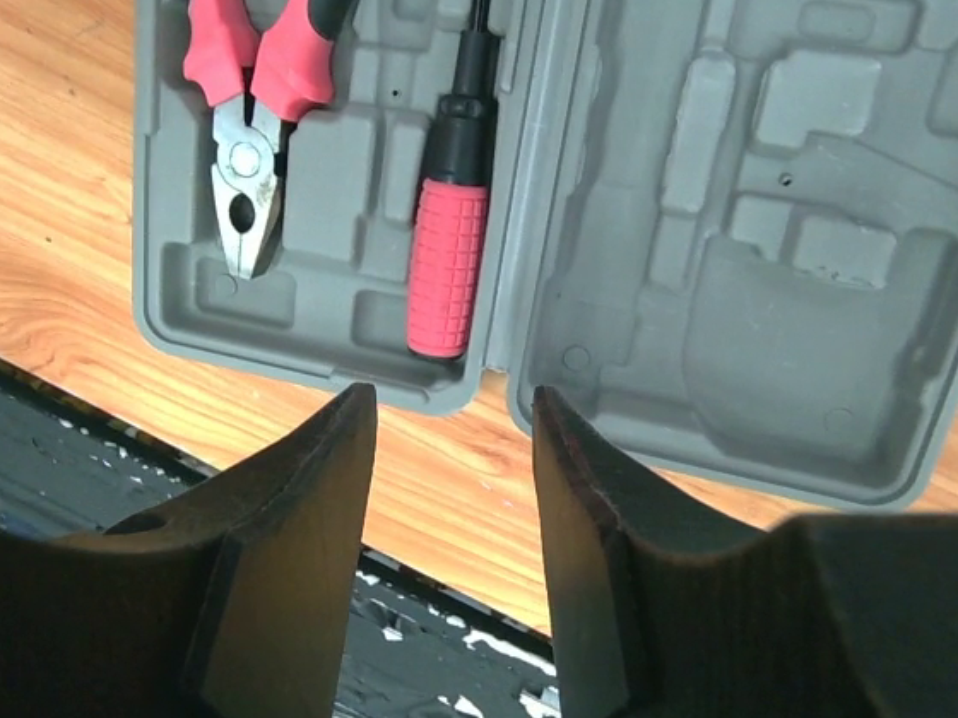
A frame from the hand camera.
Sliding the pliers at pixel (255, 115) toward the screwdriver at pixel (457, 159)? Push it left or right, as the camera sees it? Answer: right
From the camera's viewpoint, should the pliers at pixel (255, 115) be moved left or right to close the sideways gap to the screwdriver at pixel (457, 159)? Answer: right
